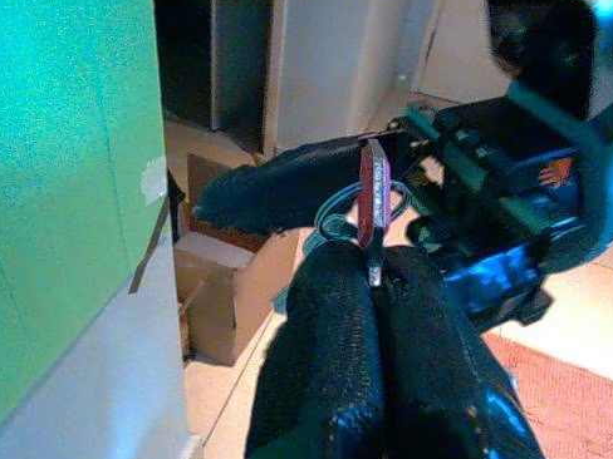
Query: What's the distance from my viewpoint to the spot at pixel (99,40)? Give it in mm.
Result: 326 mm
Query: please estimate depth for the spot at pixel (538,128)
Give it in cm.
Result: 13.8 cm
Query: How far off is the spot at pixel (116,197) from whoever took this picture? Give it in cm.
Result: 39.6 cm
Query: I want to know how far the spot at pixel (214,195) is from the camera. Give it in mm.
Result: 181 mm
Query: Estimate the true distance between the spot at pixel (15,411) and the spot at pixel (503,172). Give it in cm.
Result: 36.6 cm
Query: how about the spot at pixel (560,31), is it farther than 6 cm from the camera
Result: Yes
